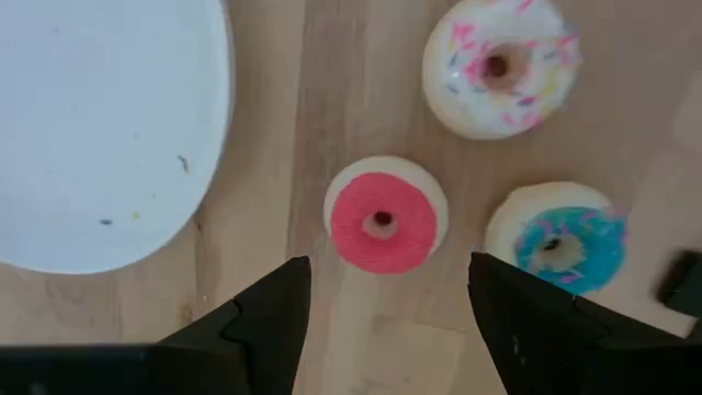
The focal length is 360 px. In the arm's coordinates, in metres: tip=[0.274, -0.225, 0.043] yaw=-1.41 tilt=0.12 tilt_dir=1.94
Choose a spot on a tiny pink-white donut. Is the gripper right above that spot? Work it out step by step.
Tiny pink-white donut: pixel (386, 206)
Spot straight below the gripper: (389, 219)
Error right in the image ≈ -0.001 m
Error up in the image ≈ 0.007 m
Image right, in the arm's axes = (cos(yaw), sin(yaw)) = (cos(-1.41), sin(-1.41)) = (0.160, -0.987)
Image up, in the arm's axes = (-sin(yaw), cos(yaw)) = (0.987, 0.160)
Move = error right · image right + error up · image up = -0.001 · (0.160, -0.987) + 0.007 · (0.987, 0.160) = (0.007, 0.002) m
Target = tip + move = (0.274, -0.225) + (0.007, 0.002) = (0.281, -0.223) m
Distance to move = √(0.007² + 0.002²) = 0.007 m
Lined up (within 0.02 m)? 0.007 < 0.02, so yes
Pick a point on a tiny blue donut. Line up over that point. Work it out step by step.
Tiny blue donut: pixel (584, 230)
Spot straight below the gripper: (389, 219)
Error right in the image ≈ 0.070 m
Error up in the image ≈ 0.002 m
Image right, in the arm's axes = (cos(yaw), sin(yaw)) = (cos(-1.41), sin(-1.41)) = (0.160, -0.987)
Image up, in the arm's axes = (-sin(yaw), cos(yaw)) = (0.987, 0.160)
Move = error right · image right + error up · image up = 0.070 · (0.160, -0.987) + 0.002 · (0.987, 0.160) = (0.013, -0.069) m
Target = tip + move = (0.274, -0.225) + (0.013, -0.069) = (0.287, -0.294) m
Distance to move = √(0.013² + (-0.069)²) = 0.070 m
Already lined up (within 0.02 m)? 0.070 ≥ 0.02, so no
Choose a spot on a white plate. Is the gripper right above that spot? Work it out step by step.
White plate: pixel (117, 65)
Spot straight below the gripper: (389, 219)
Error right in the image ≈ -0.115 m
Error up in the image ≈ 0.056 m
Image right, in the arm's axes = (cos(yaw), sin(yaw)) = (cos(-1.41), sin(-1.41)) = (0.160, -0.987)
Image up, in the arm's axes = (-sin(yaw), cos(yaw)) = (0.987, 0.160)
Move = error right · image right + error up · image up = -0.115 · (0.160, -0.987) + 0.056 · (0.987, 0.160) = (0.037, 0.122) m
Target = tip + move = (0.274, -0.225) + (0.037, 0.122) = (0.311, -0.103) m
Distance to move = √(0.037² + 0.122²) = 0.127 m
Lined up (within 0.02 m)? 0.127 ≥ 0.02, so no
